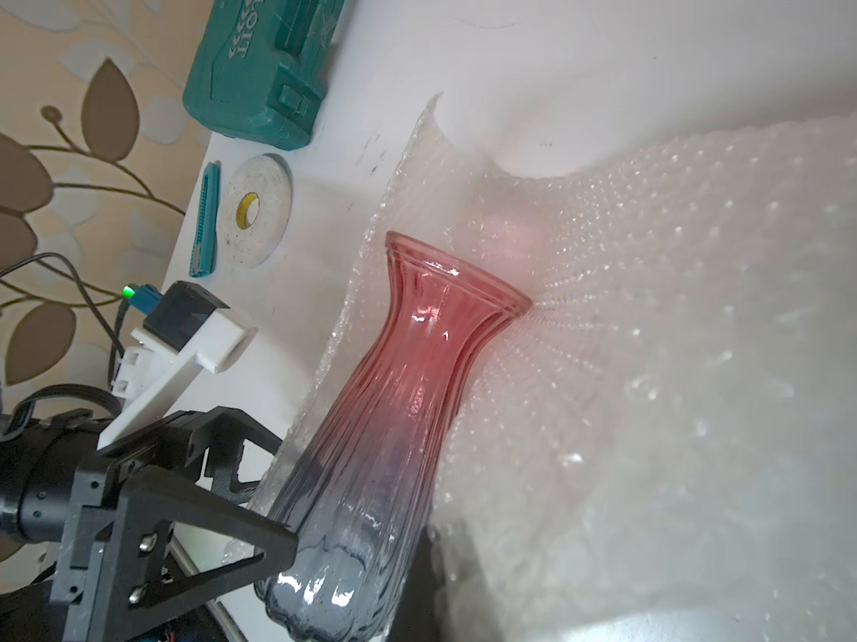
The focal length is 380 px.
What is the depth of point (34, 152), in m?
0.450
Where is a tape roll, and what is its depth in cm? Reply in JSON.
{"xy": [255, 203], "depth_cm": 43.7}
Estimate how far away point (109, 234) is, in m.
0.532
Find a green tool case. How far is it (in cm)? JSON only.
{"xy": [255, 88], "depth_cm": 37.7}
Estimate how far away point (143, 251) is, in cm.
56.9
